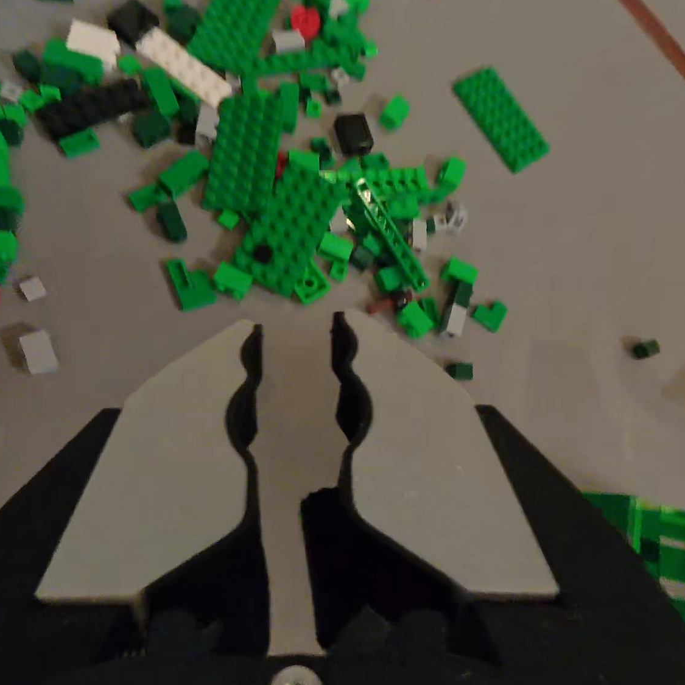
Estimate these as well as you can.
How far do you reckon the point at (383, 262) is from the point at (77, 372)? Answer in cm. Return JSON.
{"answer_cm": 15.5}
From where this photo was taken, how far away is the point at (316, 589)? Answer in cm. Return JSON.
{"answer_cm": 20.8}
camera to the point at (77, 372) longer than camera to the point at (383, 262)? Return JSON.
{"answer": false}
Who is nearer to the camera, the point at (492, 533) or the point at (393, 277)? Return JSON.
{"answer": "point at (492, 533)"}
